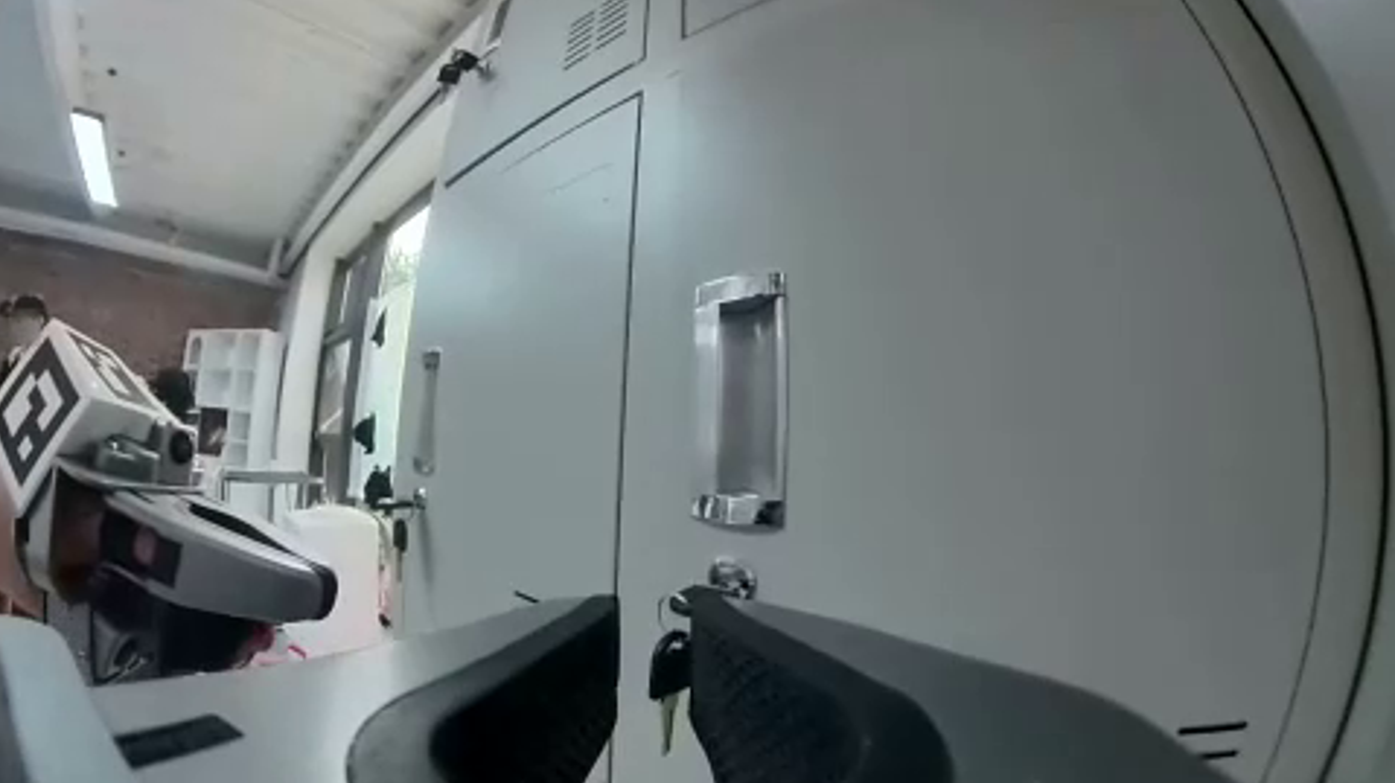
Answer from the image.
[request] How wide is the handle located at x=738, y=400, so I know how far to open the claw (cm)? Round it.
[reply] ~4 centimetres.
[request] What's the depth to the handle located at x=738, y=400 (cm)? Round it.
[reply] ~19 centimetres.
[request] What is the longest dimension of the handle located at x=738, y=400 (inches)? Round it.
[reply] ~4 inches.
